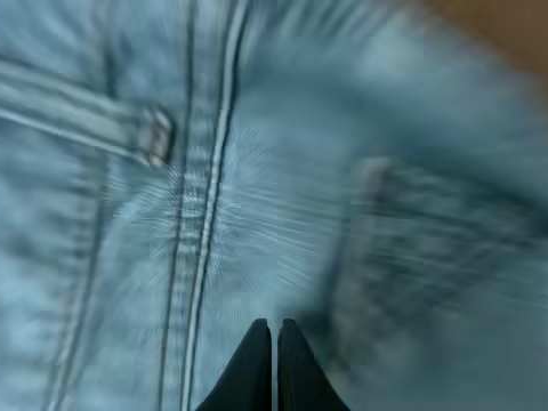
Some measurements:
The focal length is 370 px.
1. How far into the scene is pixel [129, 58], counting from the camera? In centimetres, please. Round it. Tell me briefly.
The distance from the camera to pixel [129, 58] is 16 cm.
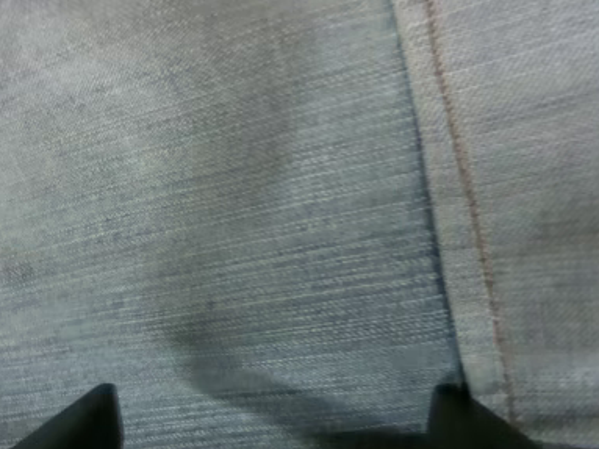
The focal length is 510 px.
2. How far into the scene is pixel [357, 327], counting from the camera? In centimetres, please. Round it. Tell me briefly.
The distance from the camera to pixel [357, 327] is 9 cm.
